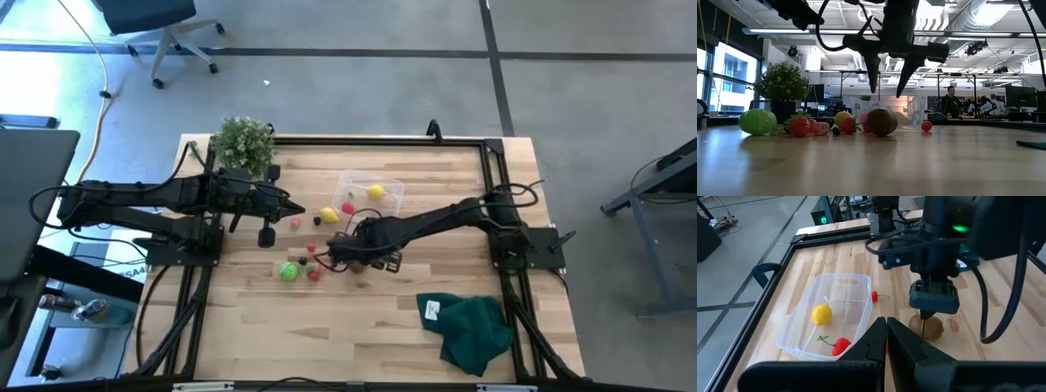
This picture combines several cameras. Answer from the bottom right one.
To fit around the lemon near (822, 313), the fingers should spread 4.8 centimeters.
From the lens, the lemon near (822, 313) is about 41.6 centimeters away.
